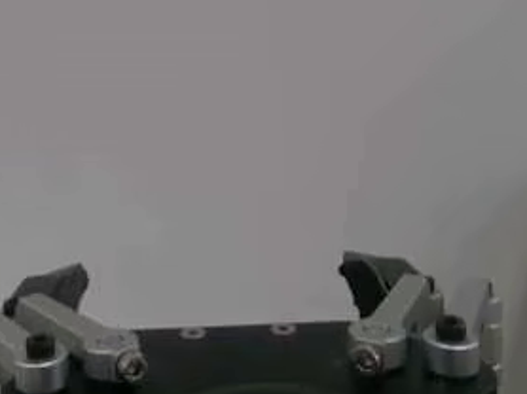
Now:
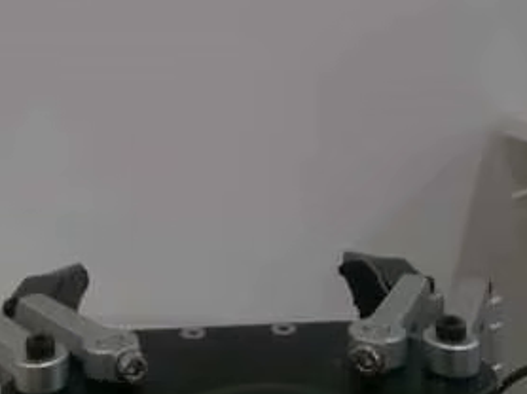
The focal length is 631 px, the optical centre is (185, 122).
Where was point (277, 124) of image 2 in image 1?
[334, 163]
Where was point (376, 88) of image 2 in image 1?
[437, 128]
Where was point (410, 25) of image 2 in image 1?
[474, 65]
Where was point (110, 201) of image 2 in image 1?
[162, 238]
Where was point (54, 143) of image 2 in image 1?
[106, 178]
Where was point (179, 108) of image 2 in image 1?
[233, 146]
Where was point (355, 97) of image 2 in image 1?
[415, 138]
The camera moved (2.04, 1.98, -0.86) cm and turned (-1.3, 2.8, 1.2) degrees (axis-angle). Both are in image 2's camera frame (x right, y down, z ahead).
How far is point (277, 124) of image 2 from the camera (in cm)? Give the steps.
Match in image 1: (334, 163)
Lens distortion: small
Corrected for the turn = (334, 163) rotated by (1.3, -2.8, -1.2) degrees = (302, 146)
Shift in x = 302 - 277 = 25 px
Pixels from centre = 302 - 185 = 117 px
Depth = (focal length * move right - pixels from centre * move ahead) / shift = (631 * 2.04 - 117 * (-0.86)) / 25 = (1287.24 - (-100.62)) / 25 = 1387.86 / 25 = 55.5 cm
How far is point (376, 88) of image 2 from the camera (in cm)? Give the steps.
Match in image 1: (437, 128)
Lens distortion: small
Corrected for the turn = (437, 128) rotated by (1.3, -2.8, -1.2) degrees = (402, 109)
Shift in x = 402 - 376 = 26 px
Pixels from centre = 402 - 185 = 217 px
Depth = (focal length * move right - pixels from centre * move ahead) / shift = (631 * 2.04 - 217 * (-0.86)) / 26 = (1287.24 - (-186.62)) / 26 = 1473.86 / 26 = 56.7 cm
